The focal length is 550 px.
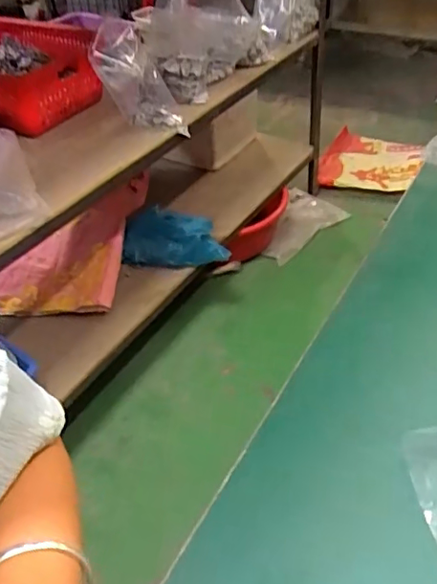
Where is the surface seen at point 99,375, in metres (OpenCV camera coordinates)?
(-0.276, 0.194, 1.282)

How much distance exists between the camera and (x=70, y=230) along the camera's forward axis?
1.450 m

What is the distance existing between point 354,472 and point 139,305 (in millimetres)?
929

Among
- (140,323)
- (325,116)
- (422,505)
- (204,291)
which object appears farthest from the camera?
(325,116)

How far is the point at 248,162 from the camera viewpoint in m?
1.753

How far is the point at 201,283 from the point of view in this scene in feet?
5.376

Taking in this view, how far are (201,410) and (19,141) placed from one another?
2.414ft

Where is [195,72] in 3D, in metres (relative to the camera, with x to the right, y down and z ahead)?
(-0.052, -0.499, 1.237)

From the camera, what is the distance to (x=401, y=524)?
40.0cm

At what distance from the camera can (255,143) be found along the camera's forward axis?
1.753m

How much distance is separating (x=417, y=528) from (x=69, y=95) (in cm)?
111.2

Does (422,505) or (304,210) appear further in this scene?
(304,210)

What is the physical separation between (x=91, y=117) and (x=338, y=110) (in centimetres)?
141.3

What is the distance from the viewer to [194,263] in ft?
4.465

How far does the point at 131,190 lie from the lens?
5.423ft

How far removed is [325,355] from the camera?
524 millimetres

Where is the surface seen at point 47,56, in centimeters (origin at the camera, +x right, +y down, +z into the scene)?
(-39.5, -54.4, 124.8)

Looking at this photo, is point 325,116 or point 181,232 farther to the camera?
point 325,116

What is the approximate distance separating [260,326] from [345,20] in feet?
5.816

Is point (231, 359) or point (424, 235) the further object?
point (231, 359)

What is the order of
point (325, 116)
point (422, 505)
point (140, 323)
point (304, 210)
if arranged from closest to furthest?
point (422, 505), point (140, 323), point (304, 210), point (325, 116)

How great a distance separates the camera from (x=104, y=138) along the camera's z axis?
1.149m

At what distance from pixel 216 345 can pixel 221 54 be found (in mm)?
744
